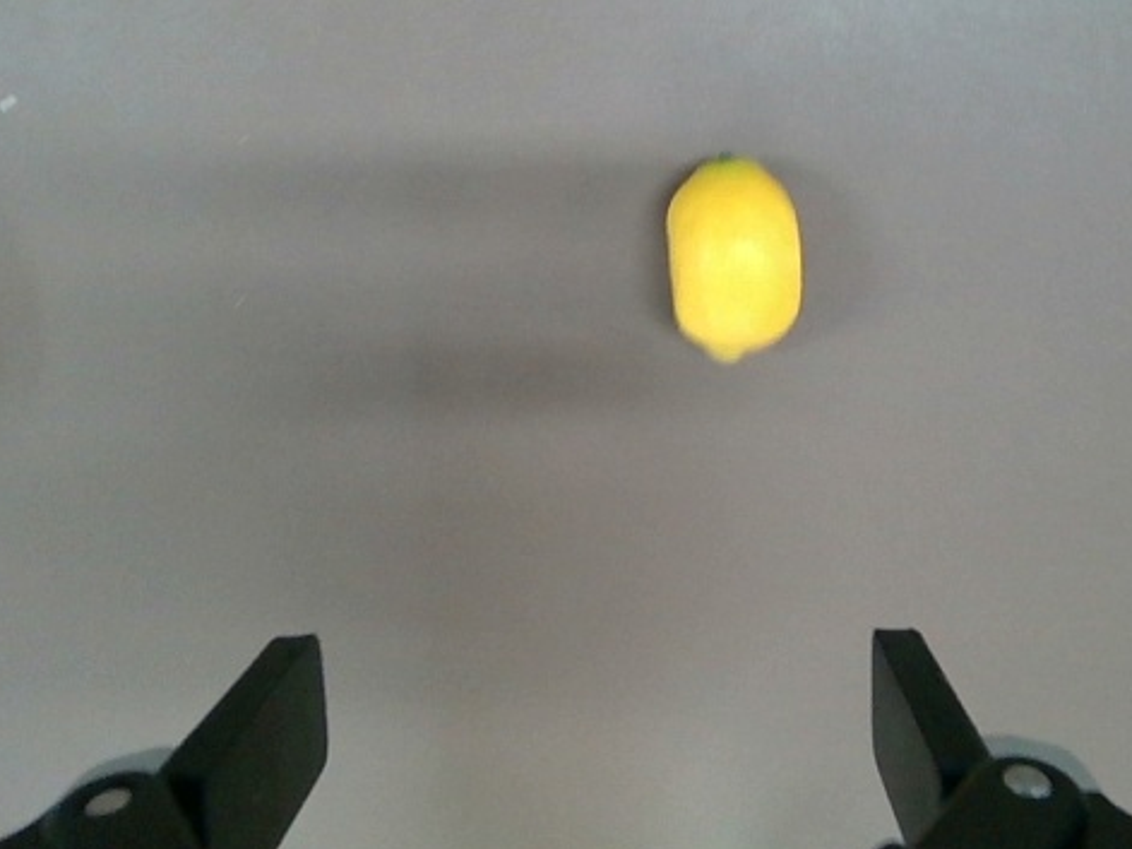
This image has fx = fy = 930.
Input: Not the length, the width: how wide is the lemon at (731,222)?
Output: Probably around 5.6 cm.
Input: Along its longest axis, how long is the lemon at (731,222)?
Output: About 8.7 cm, I think.
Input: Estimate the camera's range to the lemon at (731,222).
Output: Estimated at 39.2 cm.
